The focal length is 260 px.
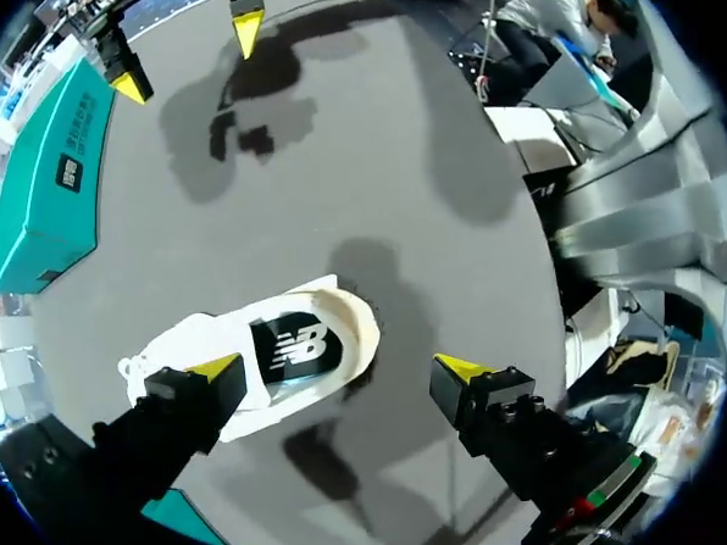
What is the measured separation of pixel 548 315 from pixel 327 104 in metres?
0.40

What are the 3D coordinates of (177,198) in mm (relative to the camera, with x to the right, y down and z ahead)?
(-223, -89, 243)

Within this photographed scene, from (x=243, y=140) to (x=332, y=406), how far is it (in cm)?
32.2

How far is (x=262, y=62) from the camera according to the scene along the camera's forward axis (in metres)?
0.27

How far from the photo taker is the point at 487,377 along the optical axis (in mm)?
73

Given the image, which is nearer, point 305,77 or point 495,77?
point 305,77

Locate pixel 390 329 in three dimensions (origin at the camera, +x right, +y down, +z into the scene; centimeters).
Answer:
(2.8, 5.9, 26.0)

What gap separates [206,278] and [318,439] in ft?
0.71

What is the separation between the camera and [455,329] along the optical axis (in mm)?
268

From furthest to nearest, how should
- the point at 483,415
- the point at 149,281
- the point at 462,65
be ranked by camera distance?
the point at 462,65
the point at 149,281
the point at 483,415

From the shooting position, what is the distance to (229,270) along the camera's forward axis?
0.25 m

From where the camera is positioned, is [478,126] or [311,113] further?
[478,126]

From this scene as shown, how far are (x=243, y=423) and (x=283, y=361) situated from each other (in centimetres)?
7.0

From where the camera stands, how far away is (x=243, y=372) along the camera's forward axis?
0.10 meters

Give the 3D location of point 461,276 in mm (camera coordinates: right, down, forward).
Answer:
(109, 4, 273)

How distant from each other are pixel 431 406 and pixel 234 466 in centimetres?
25.5

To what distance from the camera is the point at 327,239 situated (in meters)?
0.26

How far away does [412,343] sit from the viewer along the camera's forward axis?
0.858 feet

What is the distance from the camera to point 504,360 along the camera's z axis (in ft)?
0.89

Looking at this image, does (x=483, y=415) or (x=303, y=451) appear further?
(x=303, y=451)

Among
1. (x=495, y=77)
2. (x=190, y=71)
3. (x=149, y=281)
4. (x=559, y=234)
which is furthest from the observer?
(x=495, y=77)

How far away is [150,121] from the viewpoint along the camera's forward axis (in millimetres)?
242

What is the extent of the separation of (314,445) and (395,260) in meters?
0.23
